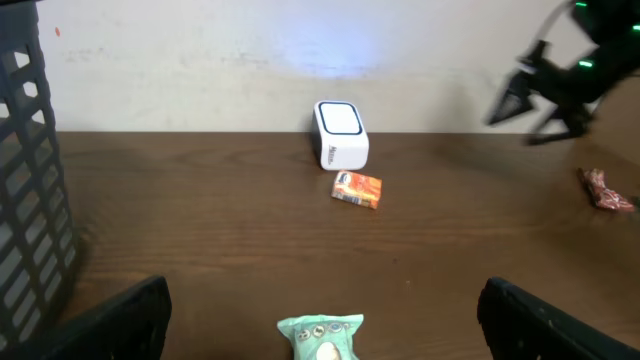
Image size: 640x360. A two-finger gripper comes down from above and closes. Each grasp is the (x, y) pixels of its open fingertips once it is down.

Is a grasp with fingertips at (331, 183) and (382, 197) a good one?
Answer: Yes

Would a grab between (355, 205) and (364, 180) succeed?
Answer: Yes

